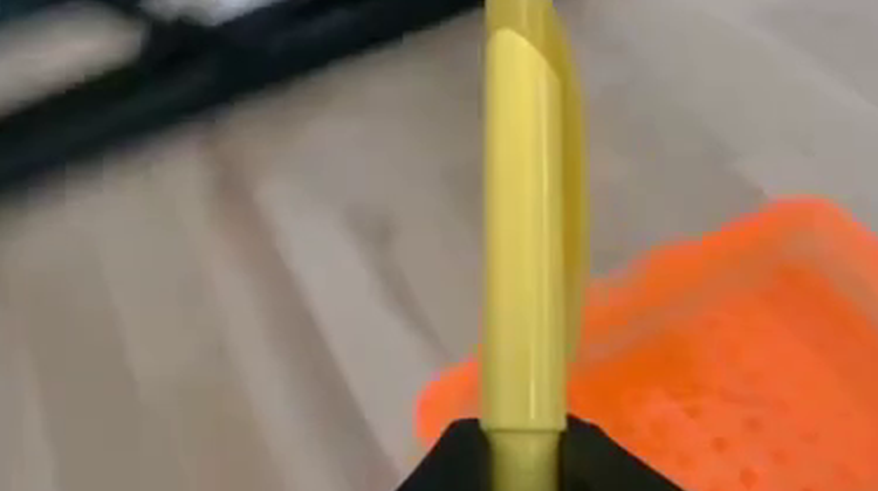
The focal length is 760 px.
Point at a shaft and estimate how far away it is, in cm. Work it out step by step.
Pixel: (516, 468)
Edges: (481, 356), (572, 357)
Apparent size = sqrt((572 - 481)^2 + (357 - 356)^2) = 91 px
Actual size ≈ 1.2 cm
Depth = focal length * actual size / apparent size = 760 * 1.2 / 91 = 10.0 cm
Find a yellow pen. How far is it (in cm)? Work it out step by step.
Pixel: (525, 246)
Edges: (481, 356), (570, 357)
Apparent size = sqrt((570 - 481)^2 + (357 - 356)^2) = 89 px
Actual size ≈ 1.2 cm
Depth = focal length * actual size / apparent size = 760 * 1.2 / 89 = 10.2 cm
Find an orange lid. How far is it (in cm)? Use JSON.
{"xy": [792, 400], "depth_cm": 30.6}
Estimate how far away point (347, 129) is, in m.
0.44
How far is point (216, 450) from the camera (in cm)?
33.2
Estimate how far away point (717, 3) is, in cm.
46.6
